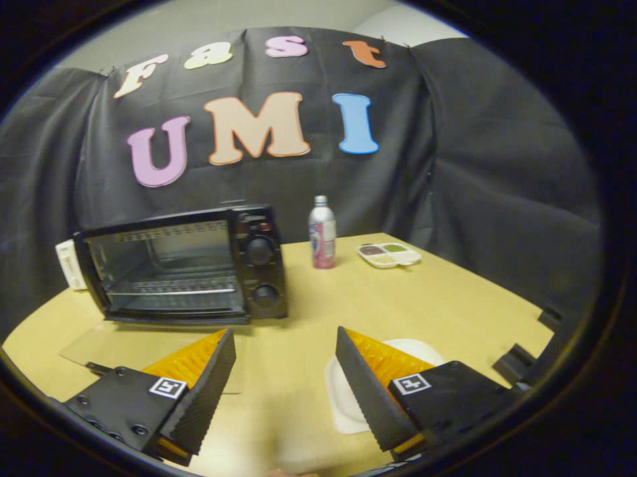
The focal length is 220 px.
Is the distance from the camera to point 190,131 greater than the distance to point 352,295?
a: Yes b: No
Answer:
a
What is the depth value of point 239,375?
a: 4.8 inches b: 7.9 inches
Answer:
b
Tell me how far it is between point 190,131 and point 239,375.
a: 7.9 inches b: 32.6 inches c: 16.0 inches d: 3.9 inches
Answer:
b
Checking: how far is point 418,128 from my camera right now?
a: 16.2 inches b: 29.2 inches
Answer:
b
